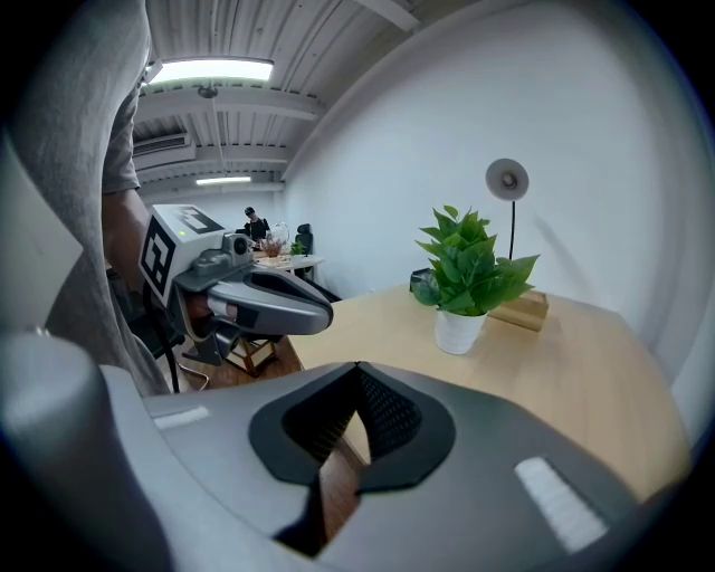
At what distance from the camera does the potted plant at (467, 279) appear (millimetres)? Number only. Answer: 260
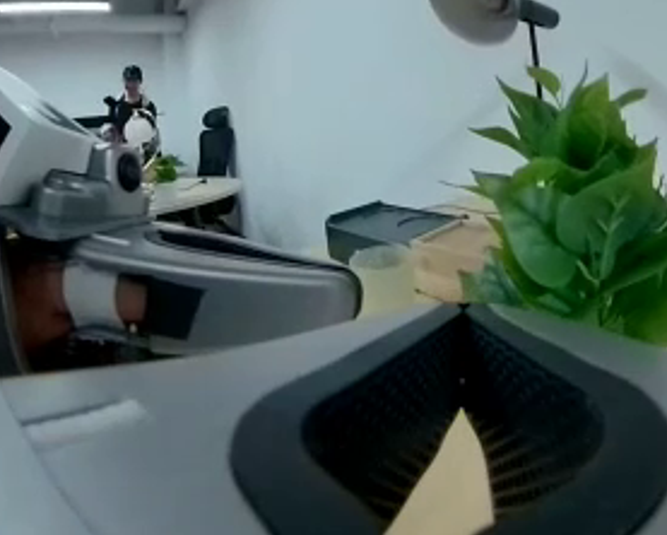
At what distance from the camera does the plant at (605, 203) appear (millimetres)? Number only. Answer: 156
